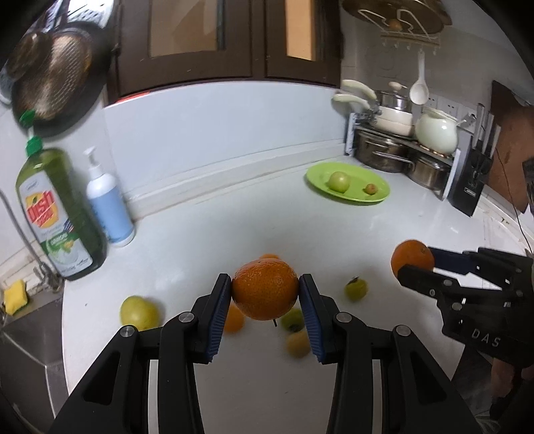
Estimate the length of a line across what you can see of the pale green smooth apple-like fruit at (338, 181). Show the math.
Real span ≈ 4.8 cm
Edges: (329, 177), (349, 186)
Span in pixels = √((349 − 329)² + (186 − 177)²) = 22 px
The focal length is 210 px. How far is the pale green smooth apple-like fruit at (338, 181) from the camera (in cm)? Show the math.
Distance from the camera = focal length × real span / span in pixels = 210 × 4.8 / 22 = 45.8 cm
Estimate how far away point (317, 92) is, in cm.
50.6
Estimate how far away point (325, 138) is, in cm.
62.7
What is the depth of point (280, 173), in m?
0.552
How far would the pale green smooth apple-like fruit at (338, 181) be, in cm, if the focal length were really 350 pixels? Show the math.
Distance from the camera = focal length × real span / span in pixels = 350 × 4.8 / 22 = 76.4 cm
